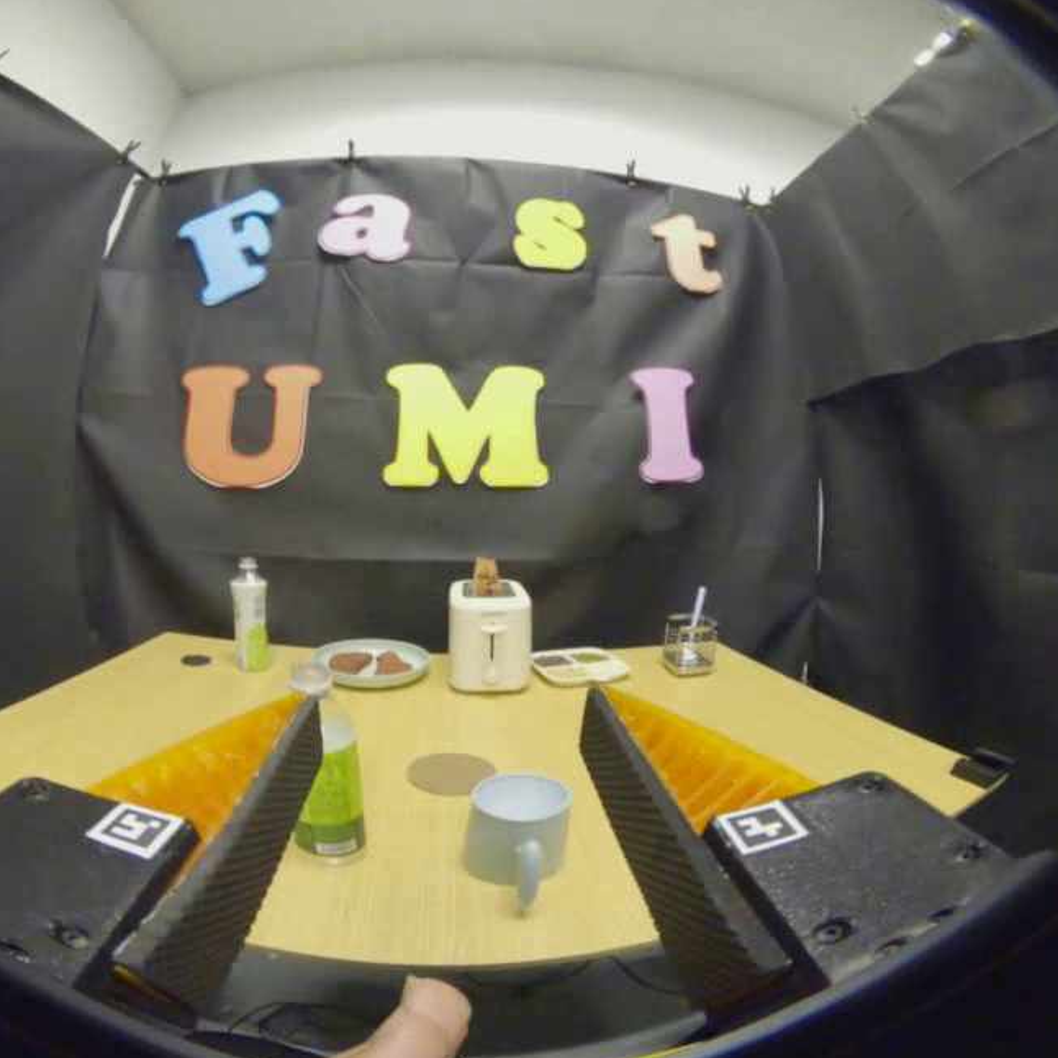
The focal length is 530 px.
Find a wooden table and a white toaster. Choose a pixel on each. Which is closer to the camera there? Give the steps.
Wooden table: pixel (115, 716), depth ~ 51.1 cm
White toaster: pixel (490, 632), depth ~ 74.0 cm
Compare the depths: 51.1 < 74.0
Closer to the camera: wooden table
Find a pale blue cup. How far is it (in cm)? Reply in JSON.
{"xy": [519, 827], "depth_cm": 27.8}
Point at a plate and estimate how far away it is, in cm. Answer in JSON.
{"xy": [372, 662], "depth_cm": 83.4}
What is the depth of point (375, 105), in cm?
116.9
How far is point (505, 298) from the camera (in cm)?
111.4
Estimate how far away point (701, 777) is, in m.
0.088
